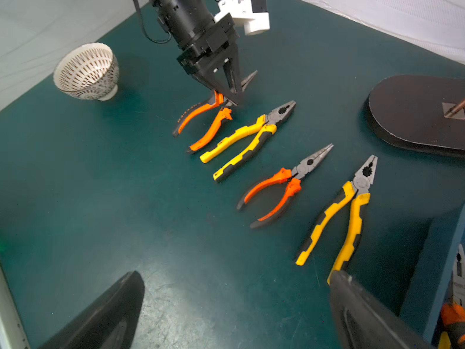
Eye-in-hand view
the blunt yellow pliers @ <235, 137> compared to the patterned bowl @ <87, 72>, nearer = The blunt yellow pliers
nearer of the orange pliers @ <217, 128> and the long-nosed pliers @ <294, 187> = The long-nosed pliers
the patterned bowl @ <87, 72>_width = 4.7 inches
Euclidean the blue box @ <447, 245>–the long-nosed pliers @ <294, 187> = 6.2 inches
